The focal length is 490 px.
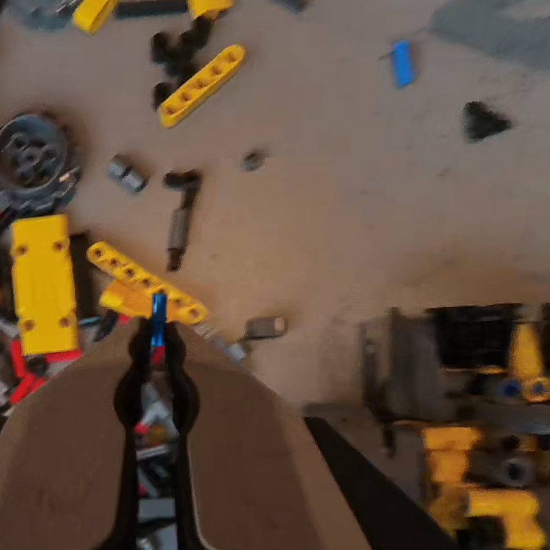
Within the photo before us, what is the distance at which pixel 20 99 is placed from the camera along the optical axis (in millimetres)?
214

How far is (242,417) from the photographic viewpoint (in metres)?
0.092

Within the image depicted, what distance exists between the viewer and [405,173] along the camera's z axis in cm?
23.6

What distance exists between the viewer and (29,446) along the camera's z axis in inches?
2.98

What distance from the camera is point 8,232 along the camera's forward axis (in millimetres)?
203

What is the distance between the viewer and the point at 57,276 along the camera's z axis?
196 mm

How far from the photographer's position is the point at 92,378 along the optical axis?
0.097m
